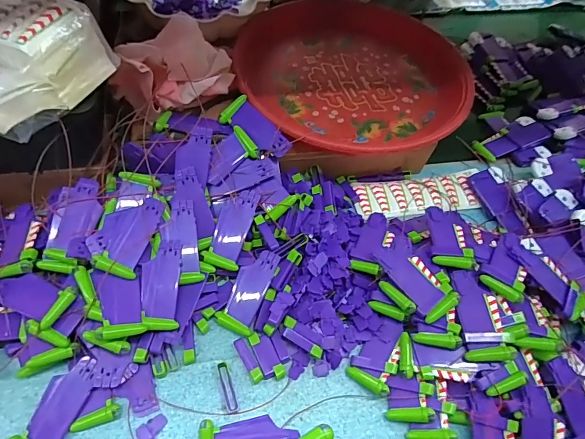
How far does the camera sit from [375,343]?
391mm

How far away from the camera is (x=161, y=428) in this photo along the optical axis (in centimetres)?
33.7

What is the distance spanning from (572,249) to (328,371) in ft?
1.022

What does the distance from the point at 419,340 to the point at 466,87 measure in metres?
0.335

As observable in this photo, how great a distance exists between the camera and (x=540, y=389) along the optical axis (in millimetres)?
356

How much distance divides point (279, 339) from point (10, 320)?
0.848 feet

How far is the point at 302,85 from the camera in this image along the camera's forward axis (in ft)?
1.720

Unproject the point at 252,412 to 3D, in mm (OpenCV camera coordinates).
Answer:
(-38, 183, 354)

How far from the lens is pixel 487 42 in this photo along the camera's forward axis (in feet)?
2.202

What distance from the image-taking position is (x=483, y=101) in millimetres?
636

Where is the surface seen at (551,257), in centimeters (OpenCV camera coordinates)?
(28.7, 4.3, 43.4)

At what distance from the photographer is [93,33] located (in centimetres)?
32.6

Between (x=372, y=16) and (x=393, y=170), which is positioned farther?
(x=372, y=16)

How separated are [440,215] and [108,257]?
37.1cm

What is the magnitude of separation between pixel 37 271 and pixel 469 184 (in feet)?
1.731

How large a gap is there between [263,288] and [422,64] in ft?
1.359

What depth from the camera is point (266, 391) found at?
1.198 ft

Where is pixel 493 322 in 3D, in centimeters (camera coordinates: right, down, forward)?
(19.4, 10.0, 37.3)

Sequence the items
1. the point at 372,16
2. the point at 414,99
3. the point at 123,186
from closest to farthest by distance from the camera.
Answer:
the point at 123,186 < the point at 414,99 < the point at 372,16

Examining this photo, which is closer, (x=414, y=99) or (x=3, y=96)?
(x=3, y=96)

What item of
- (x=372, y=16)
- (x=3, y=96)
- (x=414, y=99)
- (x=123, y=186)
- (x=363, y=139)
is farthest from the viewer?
(x=372, y=16)

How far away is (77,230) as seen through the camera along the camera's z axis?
38.0 cm

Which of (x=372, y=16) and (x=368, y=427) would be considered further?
(x=372, y=16)
